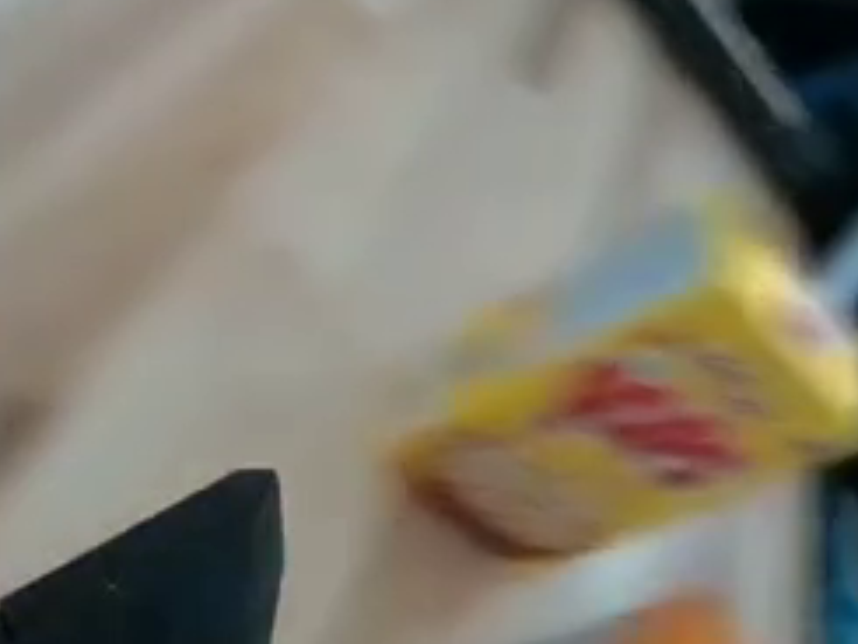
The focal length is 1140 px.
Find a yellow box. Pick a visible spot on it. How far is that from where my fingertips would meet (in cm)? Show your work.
Where the fingertips would meet: at (575, 516), depth ~ 11.0 cm
Yellow box: at (667, 379), depth ~ 30.2 cm
Forward = object depth - fingertip depth = 30.2 - 11.0 = 19.2 cm
Right of the fingertips ~ 4.2 cm
Down from the fingertips ~ -0.3 cm
Total distance = sqrt(forward**2 + right**2 + down**2) = sqrt(19.2**2 + 4.2**2 + (-0.3)**2) = 19.7 cm
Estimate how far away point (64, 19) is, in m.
0.300
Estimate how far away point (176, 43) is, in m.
0.332
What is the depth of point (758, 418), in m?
0.308
